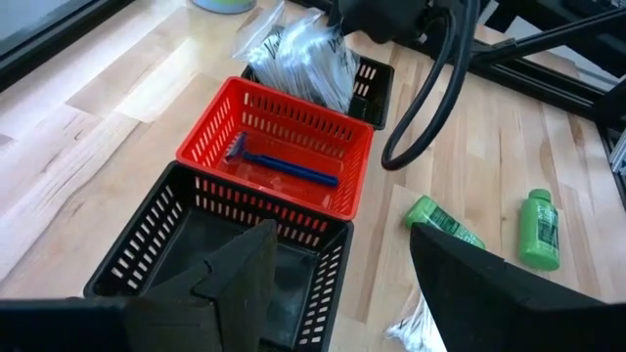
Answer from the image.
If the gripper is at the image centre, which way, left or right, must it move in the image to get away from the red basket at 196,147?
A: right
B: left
A: right
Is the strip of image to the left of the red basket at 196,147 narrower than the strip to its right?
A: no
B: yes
B: yes
